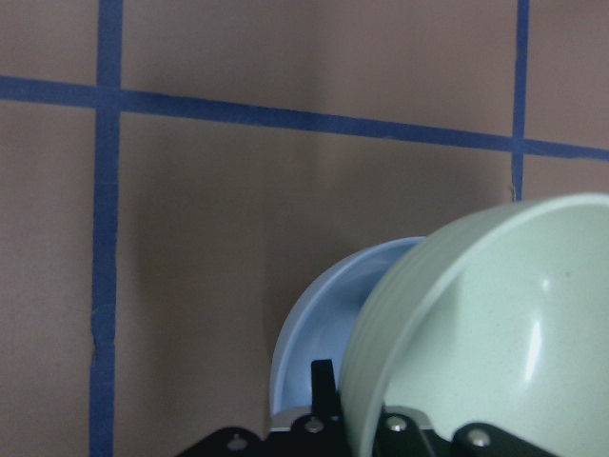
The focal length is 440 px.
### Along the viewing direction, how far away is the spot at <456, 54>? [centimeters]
The depth is 26.2 centimeters.

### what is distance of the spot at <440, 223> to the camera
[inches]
The spot at <440, 223> sits about 10.4 inches away.

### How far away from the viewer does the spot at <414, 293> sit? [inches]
4.1 inches, roughly.

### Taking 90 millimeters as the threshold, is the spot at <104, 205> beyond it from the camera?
yes

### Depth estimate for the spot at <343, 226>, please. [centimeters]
Approximately 23.9 centimeters.

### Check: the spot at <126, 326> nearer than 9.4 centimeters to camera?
no

